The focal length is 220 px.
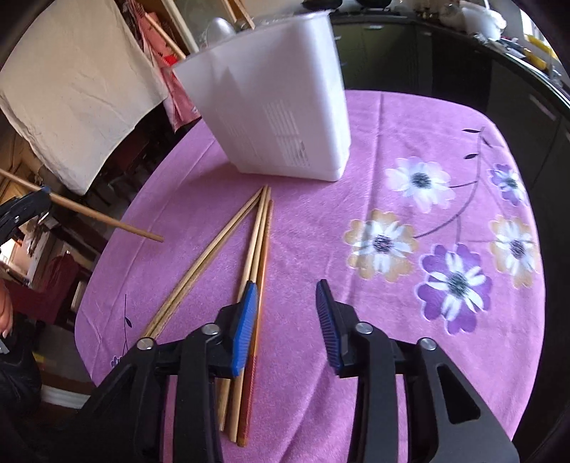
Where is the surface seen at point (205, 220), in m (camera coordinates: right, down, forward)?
(-0.090, -0.017, 0.241)

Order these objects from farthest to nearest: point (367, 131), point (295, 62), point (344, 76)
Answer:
point (344, 76) > point (367, 131) > point (295, 62)

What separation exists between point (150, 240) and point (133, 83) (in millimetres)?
1142

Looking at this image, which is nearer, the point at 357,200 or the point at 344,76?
the point at 357,200

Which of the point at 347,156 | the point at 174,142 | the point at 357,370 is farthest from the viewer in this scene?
the point at 174,142

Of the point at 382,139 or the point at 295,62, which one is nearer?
the point at 295,62

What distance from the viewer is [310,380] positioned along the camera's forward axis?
128 millimetres

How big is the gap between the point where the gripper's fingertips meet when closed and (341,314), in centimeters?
4.7

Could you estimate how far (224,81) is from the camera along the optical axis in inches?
5.61

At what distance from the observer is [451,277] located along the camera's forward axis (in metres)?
0.130

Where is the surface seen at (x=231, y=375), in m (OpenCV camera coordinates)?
(-0.018, 0.049, 0.064)

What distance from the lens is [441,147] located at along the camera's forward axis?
0.638 ft

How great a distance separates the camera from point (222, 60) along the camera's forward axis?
12.2 cm

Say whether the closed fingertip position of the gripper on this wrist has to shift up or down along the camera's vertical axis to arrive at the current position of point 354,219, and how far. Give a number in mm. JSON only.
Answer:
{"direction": "up", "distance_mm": 50}

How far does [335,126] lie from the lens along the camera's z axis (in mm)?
159

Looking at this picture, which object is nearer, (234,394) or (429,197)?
(234,394)

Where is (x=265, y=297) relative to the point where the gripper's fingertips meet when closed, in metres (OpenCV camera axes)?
(-0.015, 0.014, 0.042)

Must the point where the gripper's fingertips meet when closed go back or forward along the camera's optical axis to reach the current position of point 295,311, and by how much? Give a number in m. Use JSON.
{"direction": "forward", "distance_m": 0.029}

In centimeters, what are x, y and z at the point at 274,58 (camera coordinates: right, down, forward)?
(-0.6, -11.9, 11.2)

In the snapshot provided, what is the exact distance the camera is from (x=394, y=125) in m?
0.235

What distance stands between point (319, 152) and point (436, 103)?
0.864 ft

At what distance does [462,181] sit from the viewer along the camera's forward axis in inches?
6.50

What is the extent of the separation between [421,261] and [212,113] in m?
0.228

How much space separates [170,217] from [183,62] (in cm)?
19.7

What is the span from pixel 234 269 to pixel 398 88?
5.972 ft

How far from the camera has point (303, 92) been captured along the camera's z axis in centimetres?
13.2

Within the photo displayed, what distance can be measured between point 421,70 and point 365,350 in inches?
70.43
